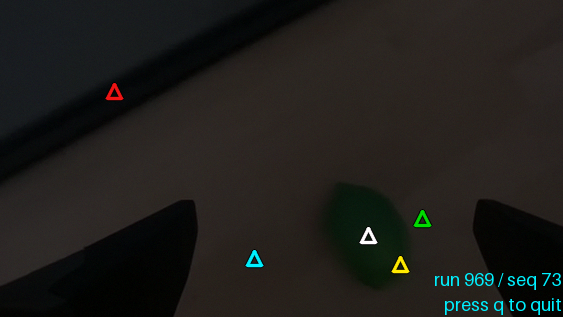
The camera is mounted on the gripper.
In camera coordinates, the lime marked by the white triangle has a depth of 8.7 in.
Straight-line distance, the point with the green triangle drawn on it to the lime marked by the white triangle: 2.7 in.
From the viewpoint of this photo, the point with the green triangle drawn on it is 10.6 in away.
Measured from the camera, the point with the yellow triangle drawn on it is 8.9 in away.
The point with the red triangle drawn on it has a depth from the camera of 10.2 in.
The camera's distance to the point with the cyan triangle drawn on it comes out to 10.1 in.
